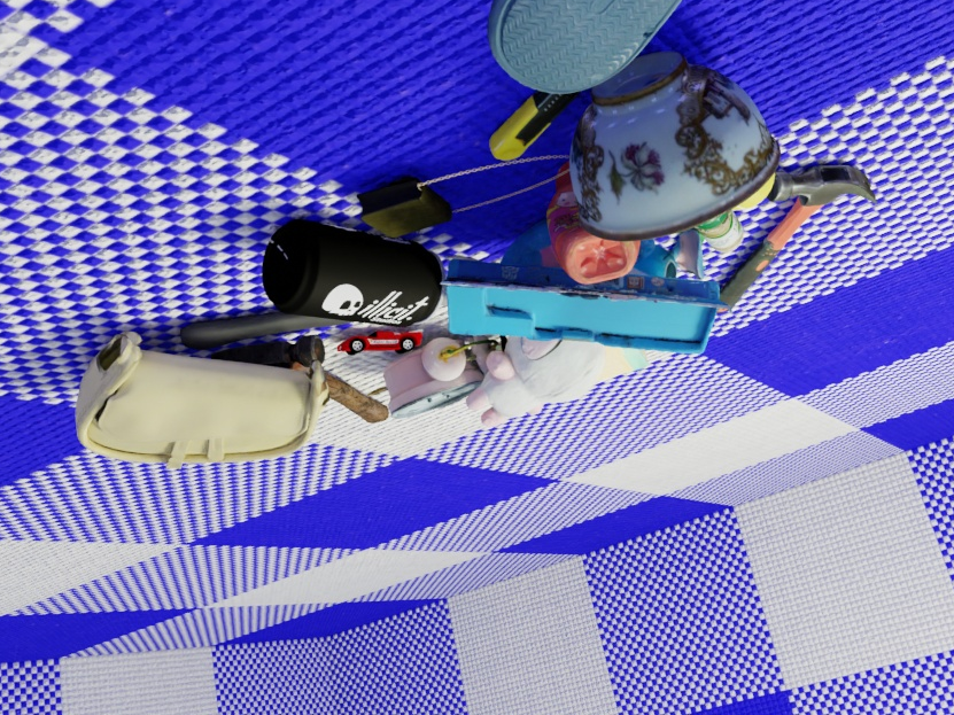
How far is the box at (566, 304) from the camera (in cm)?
93.0
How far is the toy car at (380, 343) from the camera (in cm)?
115.3
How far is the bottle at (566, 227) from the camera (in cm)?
86.5
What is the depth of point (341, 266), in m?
0.88
